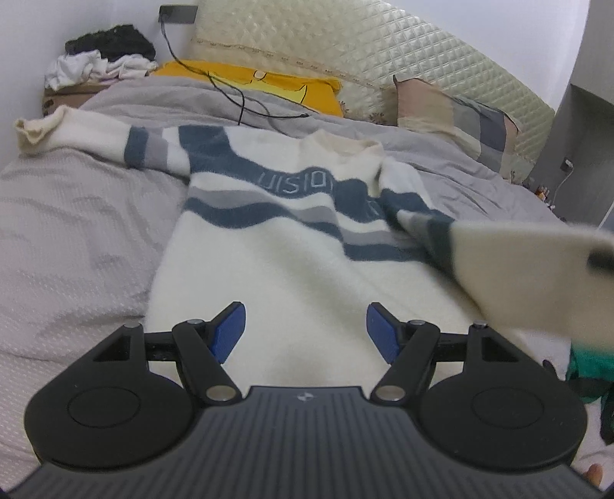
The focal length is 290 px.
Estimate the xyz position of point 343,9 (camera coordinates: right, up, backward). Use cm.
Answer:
(13.1, 86.1, -81.5)

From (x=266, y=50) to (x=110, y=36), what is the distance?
633 mm

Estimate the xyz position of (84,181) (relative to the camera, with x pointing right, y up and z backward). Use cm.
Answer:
(-29.5, 7.7, -28.8)

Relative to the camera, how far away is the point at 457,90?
0.981 metres

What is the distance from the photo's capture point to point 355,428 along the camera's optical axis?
48mm

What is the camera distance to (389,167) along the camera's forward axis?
0.514 metres

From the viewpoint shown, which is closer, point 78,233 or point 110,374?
point 110,374

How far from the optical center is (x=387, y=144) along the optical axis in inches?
28.28

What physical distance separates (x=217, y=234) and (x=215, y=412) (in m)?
0.244

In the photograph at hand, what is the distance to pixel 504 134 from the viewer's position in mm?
1006

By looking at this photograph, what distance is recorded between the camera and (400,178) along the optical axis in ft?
1.616

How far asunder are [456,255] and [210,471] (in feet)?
1.033

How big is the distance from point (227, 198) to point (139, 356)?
27.4 cm

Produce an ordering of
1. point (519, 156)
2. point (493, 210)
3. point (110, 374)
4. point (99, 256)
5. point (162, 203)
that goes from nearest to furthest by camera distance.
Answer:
point (110, 374) < point (99, 256) < point (162, 203) < point (493, 210) < point (519, 156)

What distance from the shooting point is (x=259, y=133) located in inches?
20.64

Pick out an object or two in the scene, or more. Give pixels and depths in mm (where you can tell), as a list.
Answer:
- blurred cream band (510,269)
- grey textured bedspread (77,238): 230 mm
- cardboard box (63,96)
- quilted cream headboard (345,50): 913 mm

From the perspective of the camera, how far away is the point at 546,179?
50.30 inches

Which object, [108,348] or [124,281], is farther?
[124,281]
